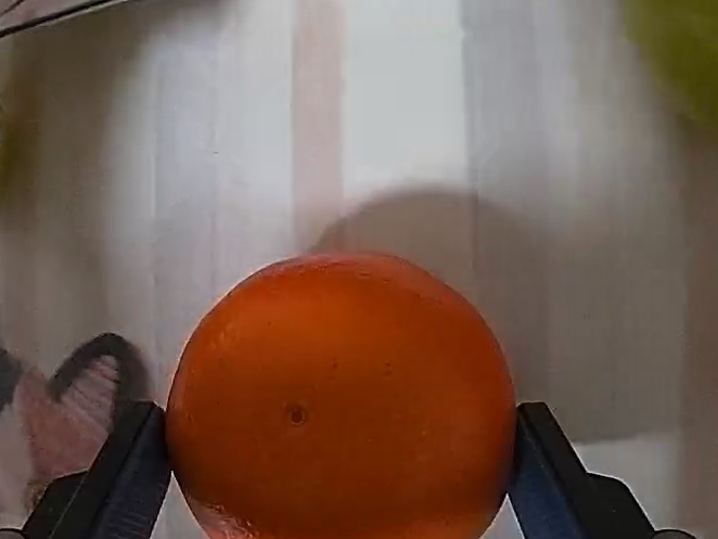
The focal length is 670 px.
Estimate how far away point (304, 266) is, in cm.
10.9
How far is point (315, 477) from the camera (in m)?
0.089
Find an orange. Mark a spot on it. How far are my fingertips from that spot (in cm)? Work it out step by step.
Where the fingertips would meet: at (341, 429), depth: about 12.9 cm
Orange: at (341, 423), depth: about 9.0 cm
Ahead = object depth - fingertip depth = 9.0 - 12.9 = -3.9 cm
Right of the fingertips: about 0.0 cm
Down from the fingertips: about -1.2 cm
Total distance = sqrt(ahead^2 + right^2 + down^2) = sqrt((-3.9)^2 + 0.0^2 + (-1.2)^2) = 4.1 cm
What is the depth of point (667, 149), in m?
0.124
